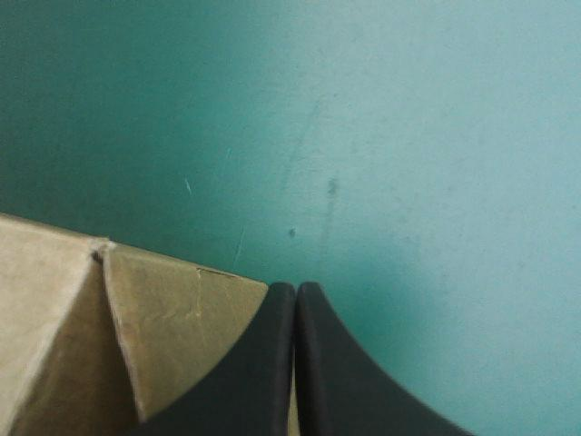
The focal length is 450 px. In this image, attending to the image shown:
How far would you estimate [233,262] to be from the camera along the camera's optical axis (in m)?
0.283

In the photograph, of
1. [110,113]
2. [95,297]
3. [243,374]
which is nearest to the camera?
[243,374]

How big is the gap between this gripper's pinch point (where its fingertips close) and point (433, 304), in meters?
0.158

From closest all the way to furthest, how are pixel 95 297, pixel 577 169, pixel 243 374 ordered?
pixel 243 374, pixel 95 297, pixel 577 169

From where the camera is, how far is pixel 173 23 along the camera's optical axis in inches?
12.29

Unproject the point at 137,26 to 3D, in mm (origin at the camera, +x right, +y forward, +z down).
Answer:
(-107, 317, -119)

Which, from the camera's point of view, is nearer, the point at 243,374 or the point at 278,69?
the point at 243,374

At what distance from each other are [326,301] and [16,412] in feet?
0.218

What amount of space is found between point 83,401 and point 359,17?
261 mm

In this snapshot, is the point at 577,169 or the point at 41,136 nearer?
the point at 577,169

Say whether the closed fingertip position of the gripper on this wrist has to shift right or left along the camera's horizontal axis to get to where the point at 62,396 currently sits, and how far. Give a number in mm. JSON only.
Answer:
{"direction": "left", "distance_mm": 50}

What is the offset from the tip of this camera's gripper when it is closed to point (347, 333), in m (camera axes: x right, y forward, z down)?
(0.010, -0.030, -0.004)

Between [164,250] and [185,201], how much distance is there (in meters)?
0.035

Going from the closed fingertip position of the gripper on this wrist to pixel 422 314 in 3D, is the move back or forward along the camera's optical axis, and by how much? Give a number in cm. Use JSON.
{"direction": "forward", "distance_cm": 13.4}

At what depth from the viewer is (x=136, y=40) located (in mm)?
316

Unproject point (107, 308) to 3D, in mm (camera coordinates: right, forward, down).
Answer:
(-43, 106, 26)

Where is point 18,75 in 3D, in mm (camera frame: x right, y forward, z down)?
(-198, 332, -89)

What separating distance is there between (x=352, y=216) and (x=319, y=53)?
0.108 metres

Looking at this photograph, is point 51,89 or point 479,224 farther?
point 51,89

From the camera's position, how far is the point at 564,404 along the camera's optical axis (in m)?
0.237

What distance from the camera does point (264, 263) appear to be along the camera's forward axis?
10.97 inches

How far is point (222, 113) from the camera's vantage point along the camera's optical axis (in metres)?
0.297

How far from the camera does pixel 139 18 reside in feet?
1.043

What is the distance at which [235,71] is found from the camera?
0.299m

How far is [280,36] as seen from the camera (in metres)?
0.296

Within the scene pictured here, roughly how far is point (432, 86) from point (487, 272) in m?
0.113

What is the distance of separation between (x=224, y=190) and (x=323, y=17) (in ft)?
0.421
